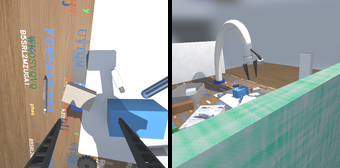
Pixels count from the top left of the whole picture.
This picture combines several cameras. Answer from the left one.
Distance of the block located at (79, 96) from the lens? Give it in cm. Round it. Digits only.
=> 19
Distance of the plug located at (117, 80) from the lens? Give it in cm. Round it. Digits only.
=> 18
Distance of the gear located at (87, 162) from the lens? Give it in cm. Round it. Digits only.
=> 25
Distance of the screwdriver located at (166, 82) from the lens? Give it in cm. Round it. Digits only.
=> 17
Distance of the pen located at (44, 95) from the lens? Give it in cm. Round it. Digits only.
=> 22
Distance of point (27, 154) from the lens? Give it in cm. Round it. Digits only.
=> 150
